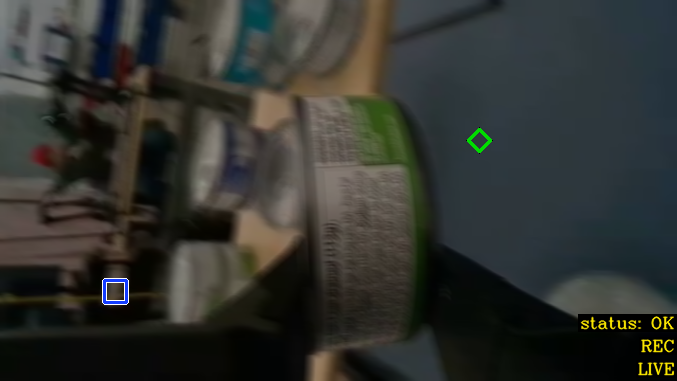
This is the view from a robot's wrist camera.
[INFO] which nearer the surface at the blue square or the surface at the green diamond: The surface at the green diamond.
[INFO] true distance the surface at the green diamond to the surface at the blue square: 2.8 m.
